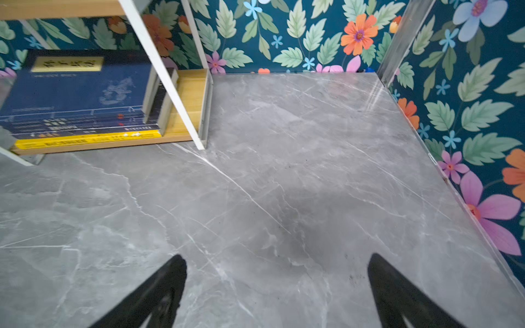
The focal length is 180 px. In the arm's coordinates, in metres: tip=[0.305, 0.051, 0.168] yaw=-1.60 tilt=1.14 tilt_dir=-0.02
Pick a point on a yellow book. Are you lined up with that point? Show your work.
Yellow book: pixel (79, 139)
Where the gripper would land, going straight down: (274, 292)
Gap right in the image ≈ -0.304 m
Gap up in the image ≈ 0.184 m
Image right, in the arm's axes = (cos(yaw), sin(yaw)) = (cos(-1.60), sin(-1.60)) = (-0.029, -1.000)
Image up, in the arm's axes = (-sin(yaw), cos(yaw)) = (1.000, -0.029)
Move = gap right * image right + gap up * image up = -0.304 * (-0.029, -1.000) + 0.184 * (1.000, -0.029) = (0.193, 0.299) m
Target = tip + move = (0.305, 0.051) + (0.193, 0.299) = (0.498, 0.350) m
Length of the move = sqrt(0.193^2 + 0.299^2) = 0.356 m
Lined up (within 0.02 m)? 0.356 >= 0.02, so no
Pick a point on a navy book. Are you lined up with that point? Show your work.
Navy book: pixel (70, 84)
Where the gripper would land, going straight down: (274, 292)
Gap right in the image ≈ -0.307 m
Gap up in the image ≈ 0.238 m
Image right, in the arm's axes = (cos(yaw), sin(yaw)) = (cos(-1.60), sin(-1.60)) = (-0.029, -1.000)
Image up, in the arm's axes = (-sin(yaw), cos(yaw)) = (1.000, -0.029)
Move = gap right * image right + gap up * image up = -0.307 * (-0.029, -1.000) + 0.238 * (1.000, -0.029) = (0.247, 0.300) m
Target = tip + move = (0.305, 0.051) + (0.247, 0.300) = (0.552, 0.351) m
Length of the move = sqrt(0.247^2 + 0.300^2) = 0.389 m
Lined up (within 0.02 m)? 0.389 >= 0.02, so no
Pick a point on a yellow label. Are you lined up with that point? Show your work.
Yellow label: pixel (73, 65)
Where the gripper would land, going straight down: (274, 292)
Gap right in the image ≈ -0.317 m
Gap up in the image ≈ 0.275 m
Image right, in the arm's axes = (cos(yaw), sin(yaw)) = (cos(-1.60), sin(-1.60)) = (-0.029, -1.000)
Image up, in the arm's axes = (-sin(yaw), cos(yaw)) = (1.000, -0.029)
Move = gap right * image right + gap up * image up = -0.317 * (-0.029, -1.000) + 0.275 * (1.000, -0.029) = (0.284, 0.309) m
Target = tip + move = (0.305, 0.051) + (0.284, 0.309) = (0.589, 0.360) m
Length of the move = sqrt(0.284^2 + 0.309^2) = 0.420 m
Lined up (within 0.02 m)? 0.420 >= 0.02, so no
